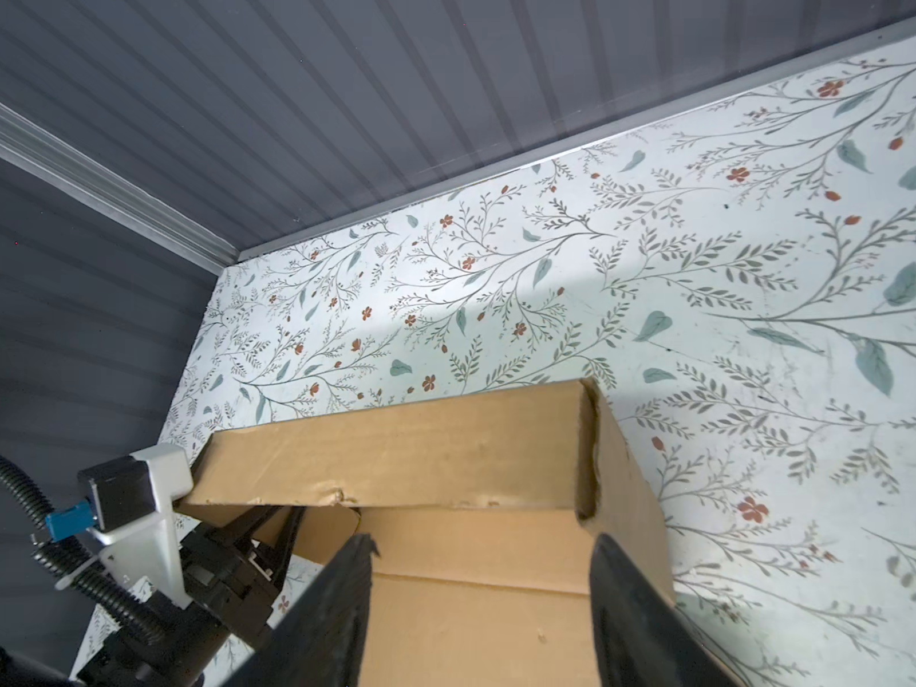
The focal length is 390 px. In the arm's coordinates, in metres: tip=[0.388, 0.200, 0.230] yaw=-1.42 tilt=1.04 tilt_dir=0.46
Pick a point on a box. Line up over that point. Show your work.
Box: pixel (483, 485)
Going straight down, the gripper lands at: (620, 555)
Gap right in the image ~ -0.019 m
Gap up in the image ~ 0.022 m
Image right, in the arm's axes = (cos(yaw), sin(yaw)) = (cos(-1.42), sin(-1.42)) = (0.150, -0.989)
Image up, in the arm's axes = (-sin(yaw), cos(yaw)) = (0.989, 0.150)
Move = gap right * image right + gap up * image up = -0.019 * (0.150, -0.989) + 0.022 * (0.989, 0.150) = (0.019, 0.022) m
New position = tip + move = (0.388, 0.200) + (0.019, 0.022) = (0.407, 0.222) m
Distance to move = sqrt(0.019**2 + 0.022**2) = 0.029 m
Lined up to begin with (within 0.02 m)? 0.029 >= 0.02, so no
